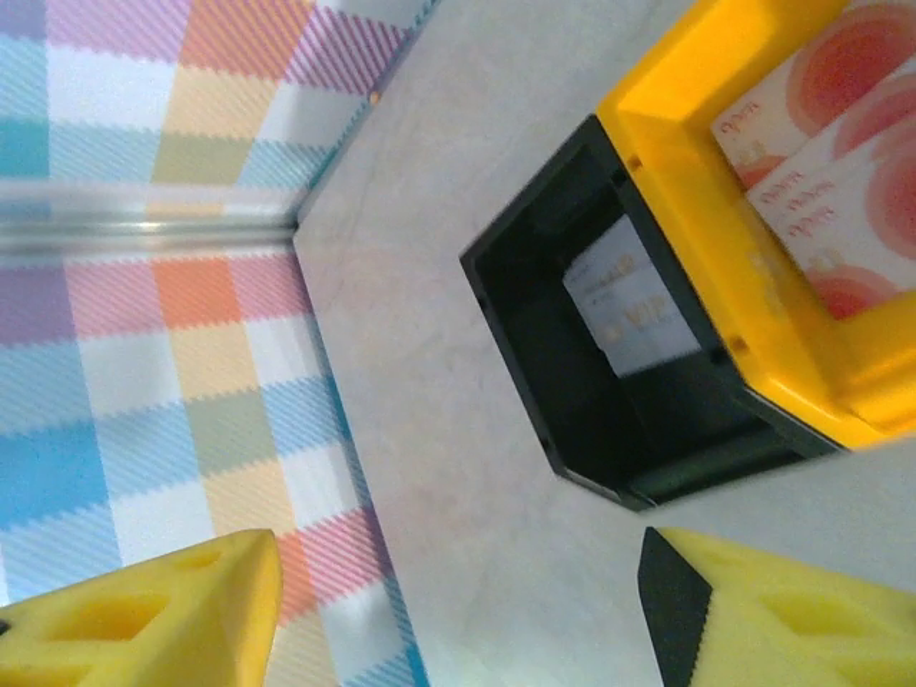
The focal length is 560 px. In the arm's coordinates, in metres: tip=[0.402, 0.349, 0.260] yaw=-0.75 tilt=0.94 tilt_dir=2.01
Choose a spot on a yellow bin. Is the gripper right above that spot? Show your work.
Yellow bin: pixel (845, 375)
Spot straight below the gripper: (875, 377)
Gap right in the picture ≈ -0.012 m
Gap up in the picture ≈ -0.002 m
Picture right, in the arm's axes = (cos(yaw), sin(yaw)) = (cos(-0.75), sin(-0.75)) = (0.732, -0.682)
Picture up, in the arm's axes = (-sin(yaw), cos(yaw)) = (0.682, 0.732)
Move = gap right · picture right + gap up · picture up = -0.012 · (0.732, -0.682) + (-0.002) · (0.682, 0.732) = (-0.010, 0.007) m
New position = tip + move = (0.402, 0.349) + (-0.010, 0.007) = (0.392, 0.356) m
Distance to move = √((-0.010)² + 0.007²) = 0.012 m
Lined up (within 0.02 m)? 0.012 < 0.02, so yes
